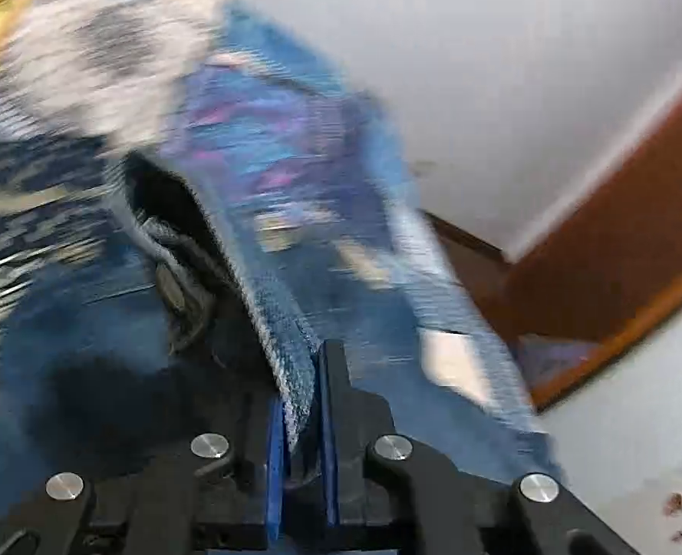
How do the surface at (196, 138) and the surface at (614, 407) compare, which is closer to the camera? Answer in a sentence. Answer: Checking the surface at (196, 138) against the surface at (614, 407), the one with less depth is the surface at (196, 138).
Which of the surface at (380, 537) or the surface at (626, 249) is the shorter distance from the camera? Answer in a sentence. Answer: Between the surface at (380, 537) and the surface at (626, 249), the one that comes first in depth is the surface at (380, 537).
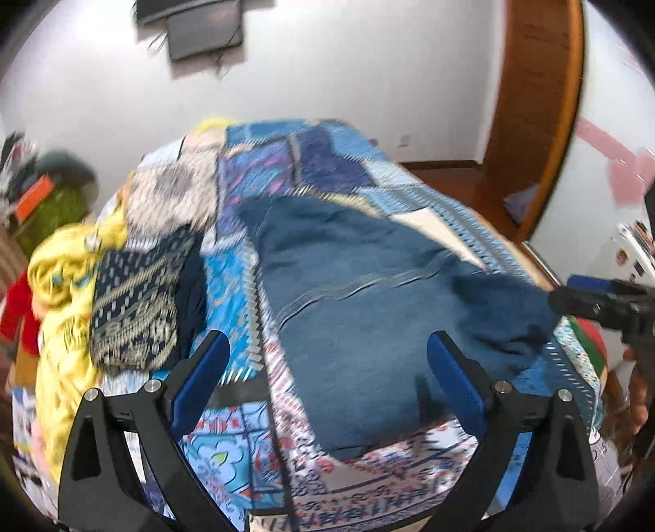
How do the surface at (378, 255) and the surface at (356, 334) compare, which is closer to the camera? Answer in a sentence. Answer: Checking the surface at (378, 255) against the surface at (356, 334), the one with less depth is the surface at (356, 334).
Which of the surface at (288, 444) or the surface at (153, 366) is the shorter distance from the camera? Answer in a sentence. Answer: Between the surface at (288, 444) and the surface at (153, 366), the one that comes first in depth is the surface at (288, 444).
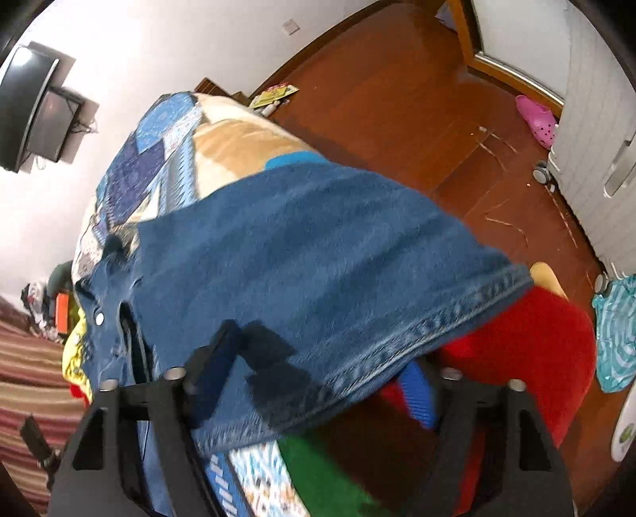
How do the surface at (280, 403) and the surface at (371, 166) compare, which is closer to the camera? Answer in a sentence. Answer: Checking the surface at (280, 403) against the surface at (371, 166), the one with less depth is the surface at (280, 403).
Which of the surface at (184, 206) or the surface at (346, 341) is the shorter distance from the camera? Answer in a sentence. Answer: Between the surface at (184, 206) and the surface at (346, 341), the one that comes first in depth is the surface at (346, 341).
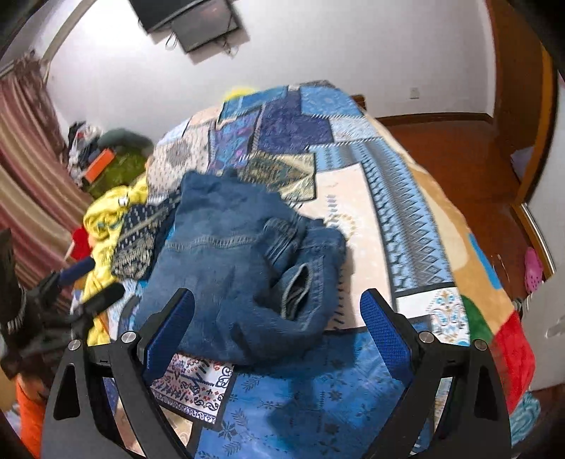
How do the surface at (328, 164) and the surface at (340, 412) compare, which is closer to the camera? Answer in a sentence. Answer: Checking the surface at (328, 164) against the surface at (340, 412), the one with less depth is the surface at (340, 412).
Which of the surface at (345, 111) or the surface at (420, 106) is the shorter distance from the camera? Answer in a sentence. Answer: Between the surface at (345, 111) and the surface at (420, 106), the one that comes first in depth is the surface at (345, 111).
